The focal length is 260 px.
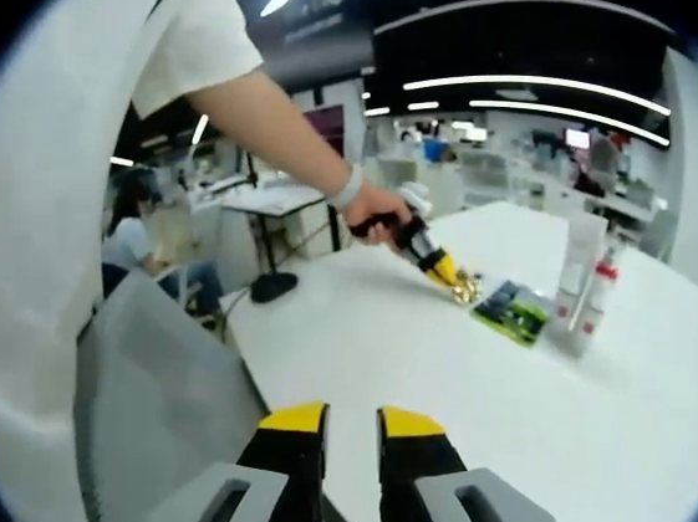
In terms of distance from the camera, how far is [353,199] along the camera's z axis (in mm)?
389

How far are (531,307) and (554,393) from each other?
174 mm

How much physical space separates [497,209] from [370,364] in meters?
0.89

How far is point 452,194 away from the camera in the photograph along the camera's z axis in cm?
252.3

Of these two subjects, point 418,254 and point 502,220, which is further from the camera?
point 502,220

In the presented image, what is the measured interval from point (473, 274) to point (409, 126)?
531.9 centimetres

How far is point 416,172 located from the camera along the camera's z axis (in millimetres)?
2867

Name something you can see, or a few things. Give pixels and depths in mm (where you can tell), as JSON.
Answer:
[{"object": "white tube", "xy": [582, 270]}, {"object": "red-capped bottle", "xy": [602, 295]}, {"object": "green packet", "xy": [511, 311], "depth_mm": 356}]

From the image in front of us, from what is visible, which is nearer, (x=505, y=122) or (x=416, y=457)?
(x=416, y=457)

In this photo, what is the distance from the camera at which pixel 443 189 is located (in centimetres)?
259.6

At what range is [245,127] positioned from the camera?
0.27 metres

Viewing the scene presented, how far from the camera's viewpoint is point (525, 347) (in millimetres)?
289

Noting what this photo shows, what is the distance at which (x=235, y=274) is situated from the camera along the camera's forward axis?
1778 millimetres

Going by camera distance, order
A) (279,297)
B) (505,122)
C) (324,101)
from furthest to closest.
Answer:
(505,122)
(324,101)
(279,297)

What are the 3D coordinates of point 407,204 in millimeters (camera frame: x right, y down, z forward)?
(96, -94, 421)

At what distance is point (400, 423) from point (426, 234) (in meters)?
0.34

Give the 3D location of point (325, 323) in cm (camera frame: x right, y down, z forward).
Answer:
(-3.6, 9.5, 39.1)

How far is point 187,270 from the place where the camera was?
3.911 feet
